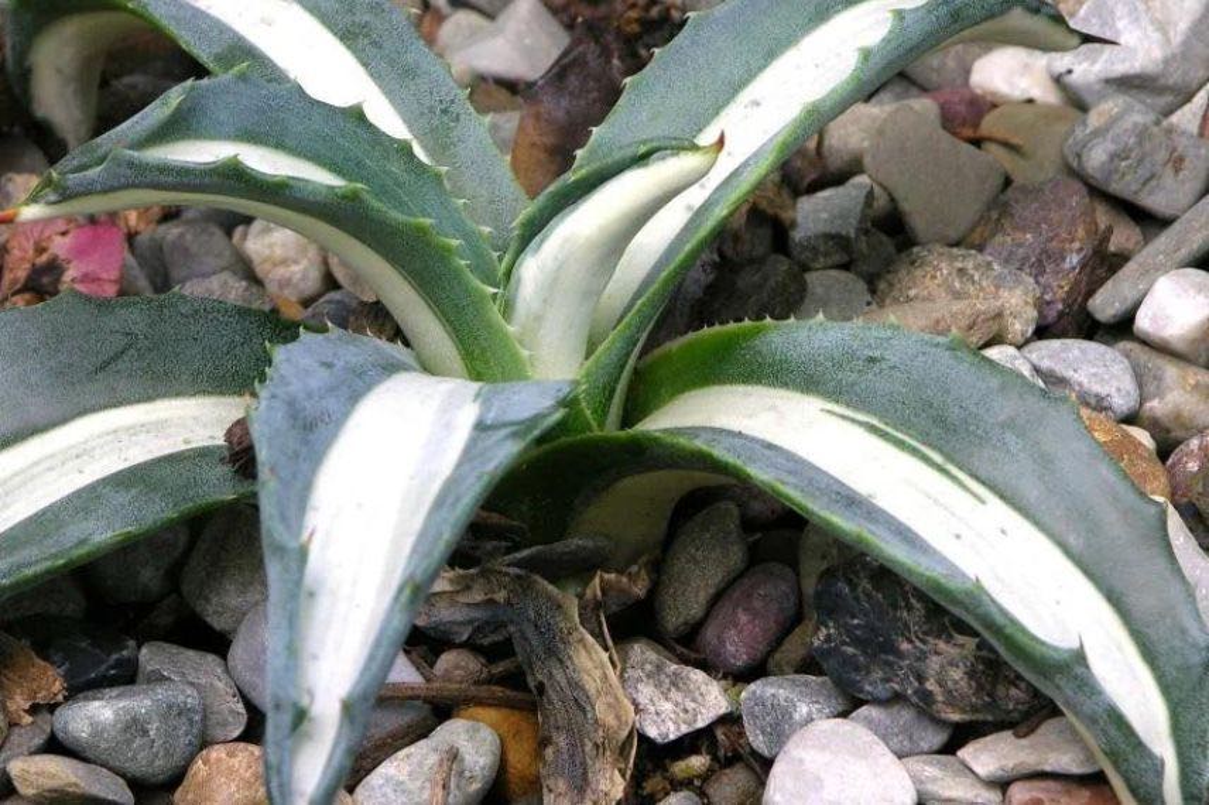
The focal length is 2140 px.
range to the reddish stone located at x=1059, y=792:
39.1 centimetres
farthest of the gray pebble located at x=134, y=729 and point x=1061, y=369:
point x=1061, y=369
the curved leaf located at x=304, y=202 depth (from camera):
38.2 centimetres
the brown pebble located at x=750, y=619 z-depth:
43.7 centimetres
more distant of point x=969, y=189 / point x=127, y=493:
point x=969, y=189
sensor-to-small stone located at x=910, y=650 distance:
40.4 centimetres
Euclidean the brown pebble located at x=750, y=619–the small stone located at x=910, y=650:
4.3 centimetres
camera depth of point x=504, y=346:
41.1 centimetres
